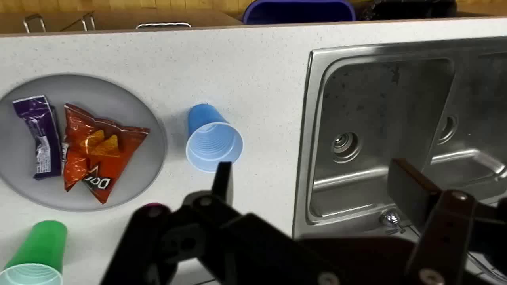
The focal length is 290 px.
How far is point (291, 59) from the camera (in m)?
0.549
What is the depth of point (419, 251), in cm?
7.7
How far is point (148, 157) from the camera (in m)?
0.544
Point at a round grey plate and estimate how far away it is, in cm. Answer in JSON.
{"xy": [92, 93], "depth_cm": 46.6}
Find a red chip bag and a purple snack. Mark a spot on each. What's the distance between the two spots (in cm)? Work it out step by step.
Red chip bag: at (103, 141), depth ≈ 45.7 cm
Purple snack: at (32, 108), depth ≈ 42.9 cm
Gap across the image ≈ 10.3 cm
Depth gap = 45.7 − 42.9 = 2.8 cm
Total distance = √(gap across the image² + depth gap²) = √(10.3² + 2.8²) = 10.7 cm
